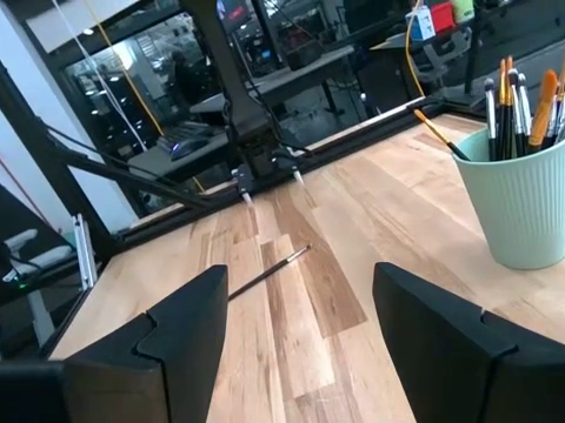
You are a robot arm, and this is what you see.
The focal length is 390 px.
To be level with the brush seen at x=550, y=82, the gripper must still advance 0.186 m.
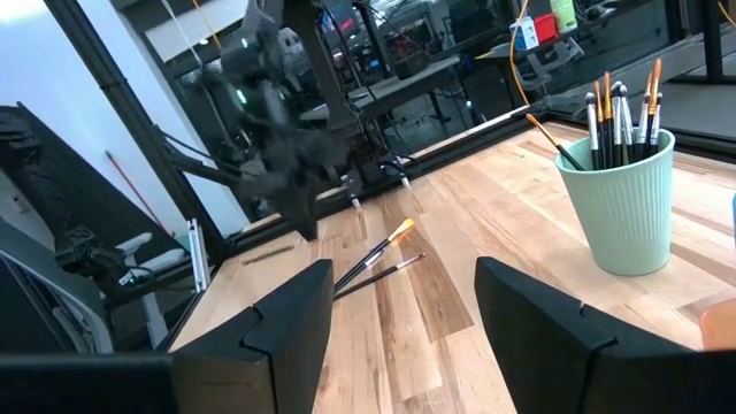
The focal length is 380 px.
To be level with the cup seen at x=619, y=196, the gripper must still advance 0.168 m.
